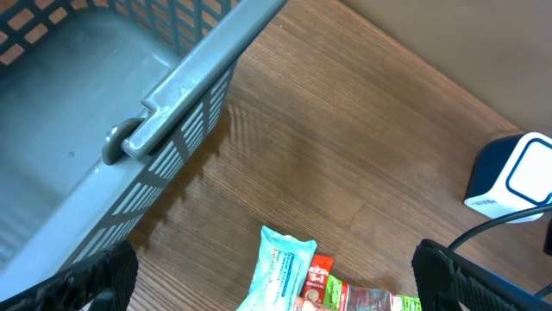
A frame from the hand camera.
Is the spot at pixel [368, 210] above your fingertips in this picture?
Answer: Yes.
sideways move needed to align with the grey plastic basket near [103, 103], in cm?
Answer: Left by 22.3 centimeters.
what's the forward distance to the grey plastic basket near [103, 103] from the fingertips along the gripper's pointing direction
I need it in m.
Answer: 0.280 meters.
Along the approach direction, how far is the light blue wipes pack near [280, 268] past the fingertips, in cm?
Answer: 18.7 centimeters.
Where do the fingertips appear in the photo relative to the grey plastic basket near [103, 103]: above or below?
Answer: Below.
